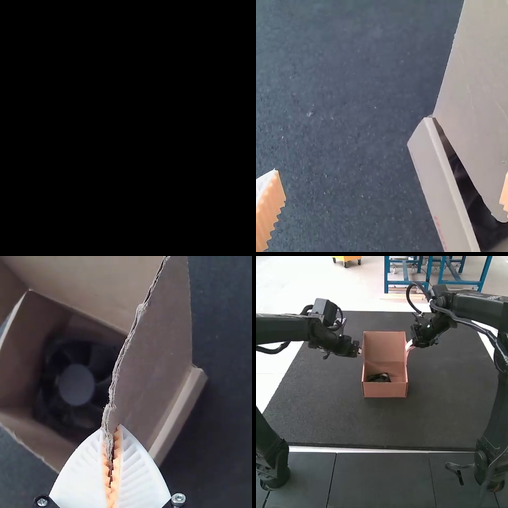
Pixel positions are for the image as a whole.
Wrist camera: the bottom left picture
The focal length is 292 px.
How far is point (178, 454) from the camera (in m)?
0.275
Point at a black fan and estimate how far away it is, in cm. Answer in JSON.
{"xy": [75, 384], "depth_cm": 28.8}
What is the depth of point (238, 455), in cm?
25.2
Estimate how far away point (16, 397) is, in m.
0.308
